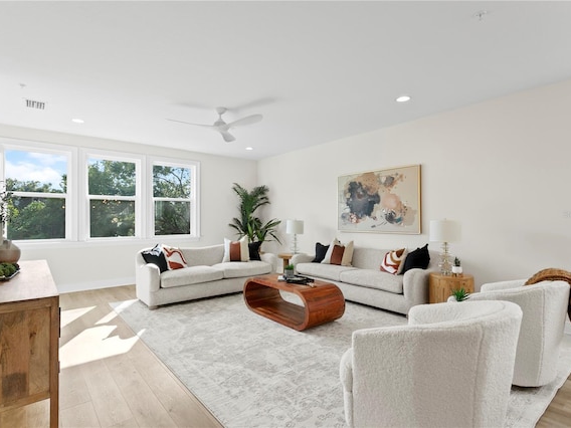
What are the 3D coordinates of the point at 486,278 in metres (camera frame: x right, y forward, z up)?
(2.51, 4.04, -0.81)

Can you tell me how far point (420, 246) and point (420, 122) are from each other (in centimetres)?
181

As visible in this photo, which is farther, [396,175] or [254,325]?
[396,175]

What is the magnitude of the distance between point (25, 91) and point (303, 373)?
420 cm

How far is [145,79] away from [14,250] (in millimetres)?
2005

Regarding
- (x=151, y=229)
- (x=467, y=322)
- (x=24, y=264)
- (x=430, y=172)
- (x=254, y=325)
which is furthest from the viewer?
(x=151, y=229)

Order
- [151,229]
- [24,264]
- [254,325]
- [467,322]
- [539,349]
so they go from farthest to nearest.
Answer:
[151,229] > [254,325] > [24,264] > [539,349] > [467,322]

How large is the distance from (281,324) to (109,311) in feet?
7.65

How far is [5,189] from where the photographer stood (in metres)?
4.69

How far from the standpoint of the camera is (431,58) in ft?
9.63

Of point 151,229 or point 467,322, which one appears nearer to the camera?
point 467,322

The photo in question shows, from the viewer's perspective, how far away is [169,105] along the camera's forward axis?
402cm

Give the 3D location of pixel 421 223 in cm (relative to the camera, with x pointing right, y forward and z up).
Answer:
(198, 467, -14)

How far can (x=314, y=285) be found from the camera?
12.0 ft

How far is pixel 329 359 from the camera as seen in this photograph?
9.07 ft

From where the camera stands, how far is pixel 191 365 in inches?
104

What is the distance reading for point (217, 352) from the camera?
9.49ft

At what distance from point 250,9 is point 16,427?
3.06 m

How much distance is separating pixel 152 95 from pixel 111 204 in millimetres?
2891

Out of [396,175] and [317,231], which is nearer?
[396,175]

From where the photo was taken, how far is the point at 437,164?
4514 mm

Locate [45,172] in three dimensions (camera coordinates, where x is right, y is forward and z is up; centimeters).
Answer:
(-395, 513, 69)

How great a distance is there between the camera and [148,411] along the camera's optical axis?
2034mm
